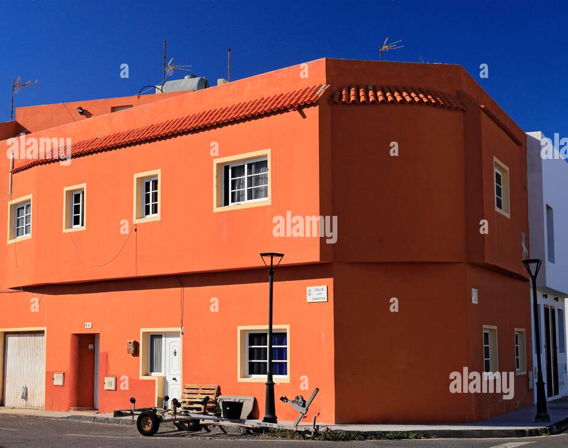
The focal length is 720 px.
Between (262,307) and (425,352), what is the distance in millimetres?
4134

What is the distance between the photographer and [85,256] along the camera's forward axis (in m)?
21.5

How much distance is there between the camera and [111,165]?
70.0ft

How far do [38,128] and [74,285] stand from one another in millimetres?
7564

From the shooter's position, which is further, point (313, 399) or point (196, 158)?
point (196, 158)

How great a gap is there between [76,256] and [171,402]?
651 centimetres

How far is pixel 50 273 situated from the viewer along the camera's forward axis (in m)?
22.6

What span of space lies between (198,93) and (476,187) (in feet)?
26.5

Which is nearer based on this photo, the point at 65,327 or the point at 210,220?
the point at 210,220

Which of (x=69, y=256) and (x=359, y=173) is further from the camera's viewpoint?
(x=69, y=256)

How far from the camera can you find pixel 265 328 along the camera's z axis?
1785cm

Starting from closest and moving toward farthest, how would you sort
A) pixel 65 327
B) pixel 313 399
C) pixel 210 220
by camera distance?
pixel 313 399 → pixel 210 220 → pixel 65 327

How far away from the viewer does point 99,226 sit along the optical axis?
21.4 m

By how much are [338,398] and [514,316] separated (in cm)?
783

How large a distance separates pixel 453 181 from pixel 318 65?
172 inches

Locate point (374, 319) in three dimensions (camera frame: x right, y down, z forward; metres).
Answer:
(2.11, 2.22, 16.72)

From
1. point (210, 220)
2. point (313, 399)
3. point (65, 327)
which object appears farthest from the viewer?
point (65, 327)

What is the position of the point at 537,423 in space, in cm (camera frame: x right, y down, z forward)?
(591, 464, 1644)

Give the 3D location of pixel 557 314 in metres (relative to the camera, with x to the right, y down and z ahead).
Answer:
(10.65, 3.51, 27.65)

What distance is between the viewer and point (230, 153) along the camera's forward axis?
18.8m

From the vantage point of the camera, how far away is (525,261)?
17484mm

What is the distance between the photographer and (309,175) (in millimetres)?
17135

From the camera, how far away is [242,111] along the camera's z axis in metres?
18.6
